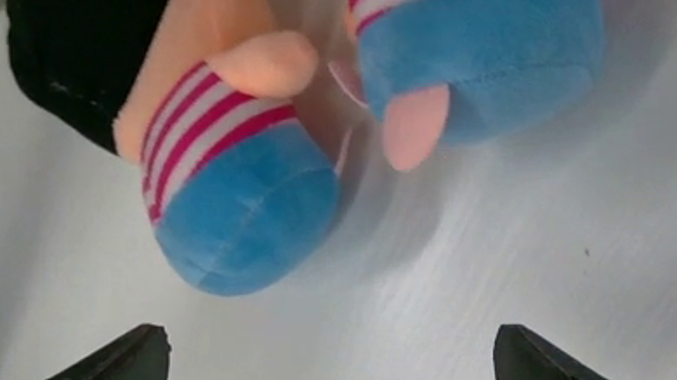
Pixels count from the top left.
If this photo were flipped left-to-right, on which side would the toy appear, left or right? right
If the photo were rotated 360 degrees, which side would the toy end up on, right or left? left
